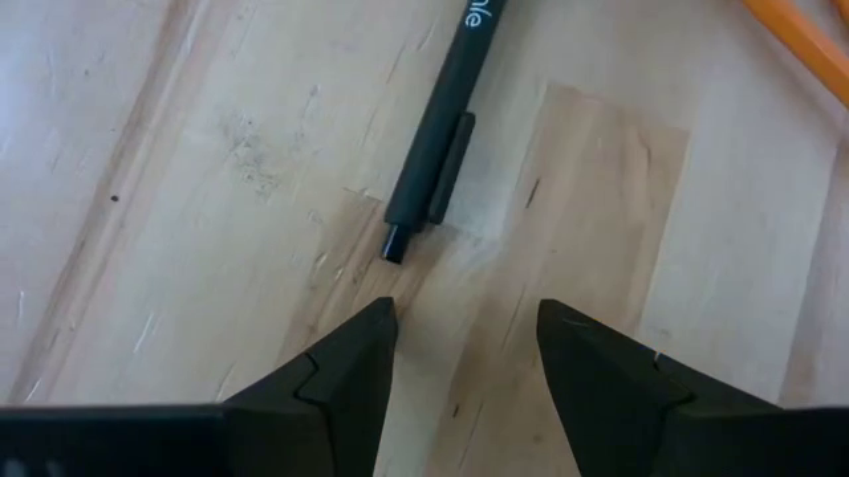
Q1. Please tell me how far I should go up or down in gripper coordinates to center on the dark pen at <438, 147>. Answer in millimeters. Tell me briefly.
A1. It's 41 mm up.

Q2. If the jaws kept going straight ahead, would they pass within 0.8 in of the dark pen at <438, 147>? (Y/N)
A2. N

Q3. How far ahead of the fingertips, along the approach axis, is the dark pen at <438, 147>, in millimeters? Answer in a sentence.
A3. Ignoring sideways offset, the dark pen at <438, 147> is ahead of the fingertips along the tool axis by 13 mm.

